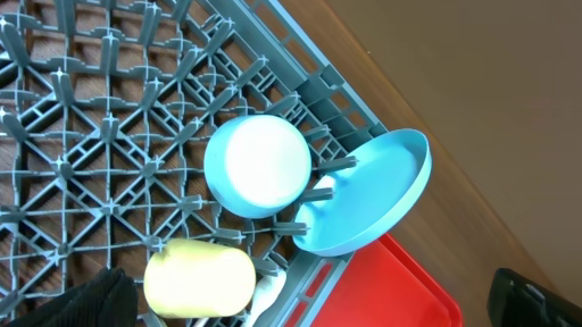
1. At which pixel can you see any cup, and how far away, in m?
(x=200, y=279), 0.321 m
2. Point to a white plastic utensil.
(x=269, y=288)
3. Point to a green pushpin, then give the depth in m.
I can't find the green pushpin in this picture.
